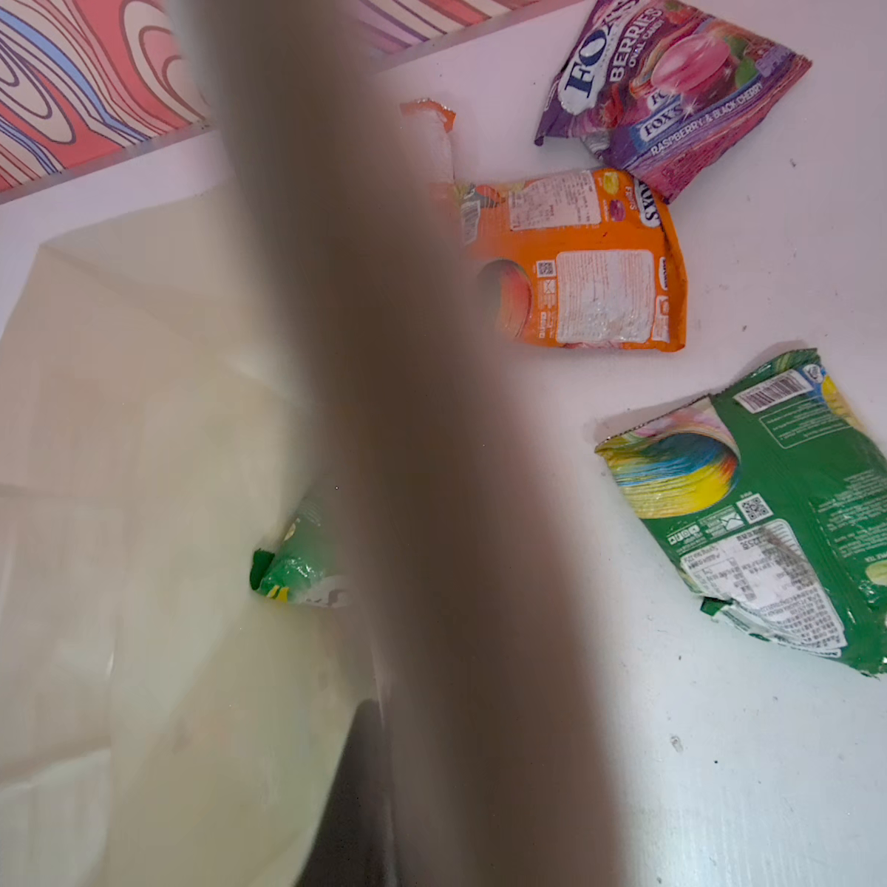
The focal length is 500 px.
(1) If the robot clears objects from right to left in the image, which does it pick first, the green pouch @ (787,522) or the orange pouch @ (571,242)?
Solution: the green pouch
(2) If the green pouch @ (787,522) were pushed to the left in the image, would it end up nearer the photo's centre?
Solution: yes
